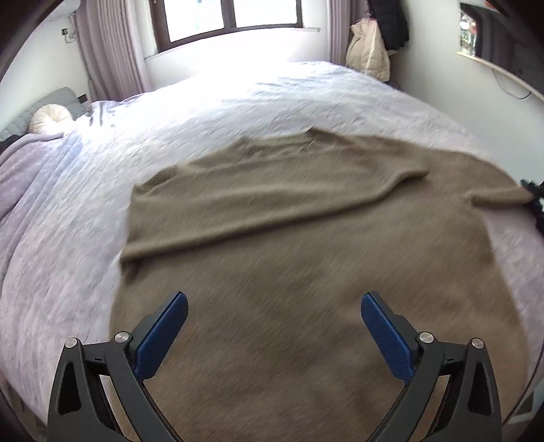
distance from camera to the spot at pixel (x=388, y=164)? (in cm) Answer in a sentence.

The range from the camera to the spot at pixel (x=388, y=164) is 24.3 cm.

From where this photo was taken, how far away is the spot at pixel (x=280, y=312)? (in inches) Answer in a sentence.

From the lens, the spot at pixel (x=280, y=312) is about 5.6 in away.

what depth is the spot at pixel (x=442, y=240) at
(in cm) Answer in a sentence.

In camera coordinates, the spot at pixel (x=442, y=240) has a depth of 16.0 cm.

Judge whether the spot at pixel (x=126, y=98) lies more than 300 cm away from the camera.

Nope

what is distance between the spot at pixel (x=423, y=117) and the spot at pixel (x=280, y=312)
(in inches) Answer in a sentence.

Measured in 3D, the distance from the spot at pixel (x=423, y=117) to the spot at pixel (x=280, y=312) is 20.6 in.

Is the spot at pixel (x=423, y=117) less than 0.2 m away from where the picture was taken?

Nope

